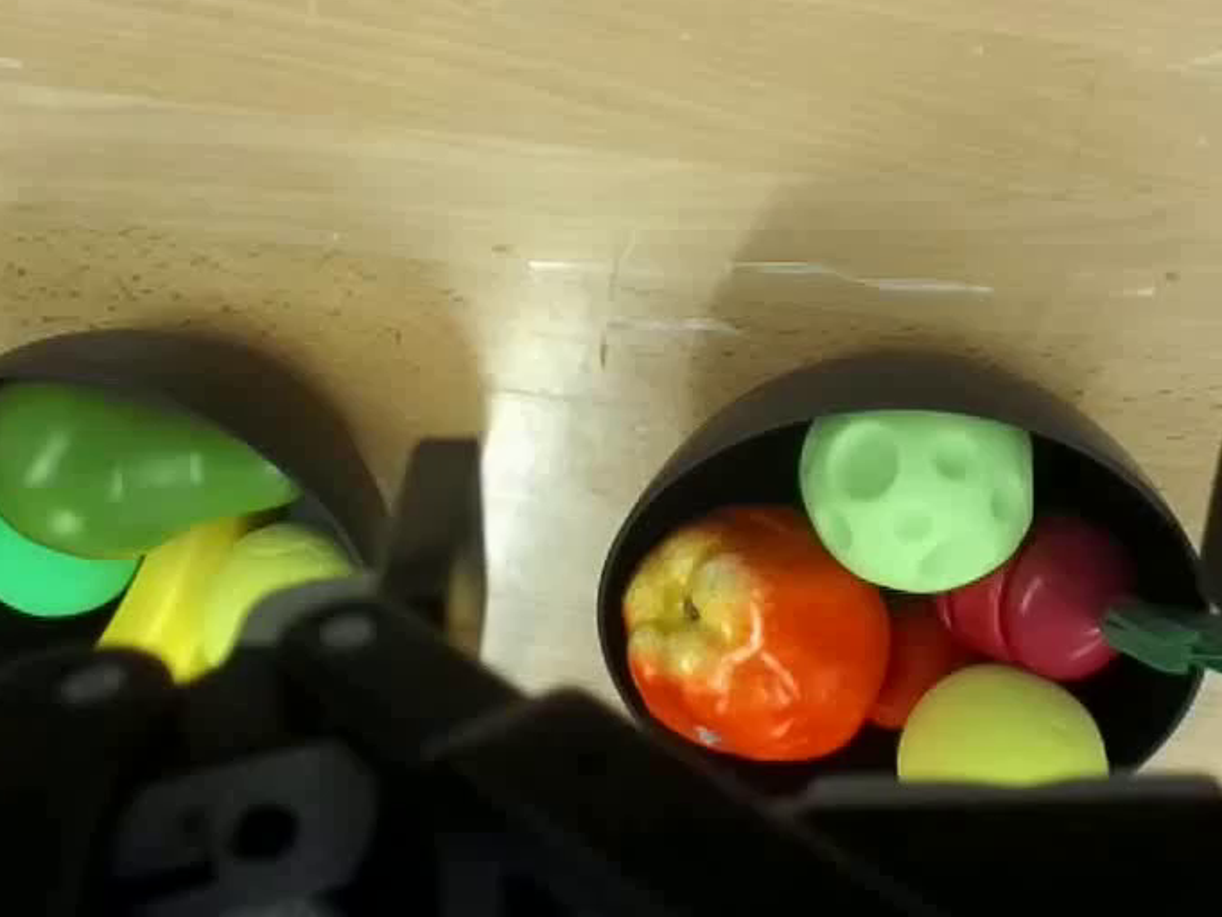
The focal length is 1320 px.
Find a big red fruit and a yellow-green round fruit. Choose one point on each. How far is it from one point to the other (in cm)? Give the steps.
Big red fruit: pixel (758, 632), depth ≈ 36.3 cm
Yellow-green round fruit: pixel (1007, 725), depth ≈ 37.2 cm
Offset across the image ≈ 7.6 cm
Depth offset = 37.2 - 36.3 = 0.9 cm
Total distance = √(offset across the image² + depth offset²) = √(7.6² + 0.9²) = 7.7 cm
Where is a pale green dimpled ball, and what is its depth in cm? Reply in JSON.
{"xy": [917, 499], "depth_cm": 35.5}
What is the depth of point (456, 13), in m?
0.357
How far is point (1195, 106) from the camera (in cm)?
34.1
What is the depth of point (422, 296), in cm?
41.1
